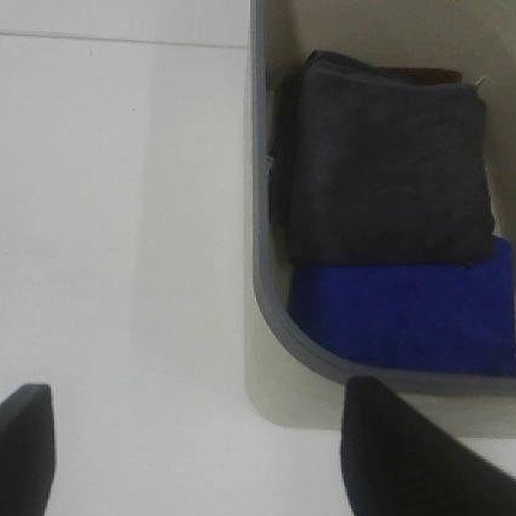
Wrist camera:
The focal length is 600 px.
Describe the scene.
A bin with a grey rim sits on a white surface, holding folded dark grey and blue cloths. Something reddish-brown is partly visible behind the dark cloth. Two dark gripper fingers show at the bottom of the photo.
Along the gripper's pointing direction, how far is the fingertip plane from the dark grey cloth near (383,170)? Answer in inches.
14.8
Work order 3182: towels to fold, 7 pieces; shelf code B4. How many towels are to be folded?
7 pieces
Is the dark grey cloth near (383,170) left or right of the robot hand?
right
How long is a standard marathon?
About 42.2 kilometres
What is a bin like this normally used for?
Holding or storing things
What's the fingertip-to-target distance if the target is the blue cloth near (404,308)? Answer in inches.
14.3
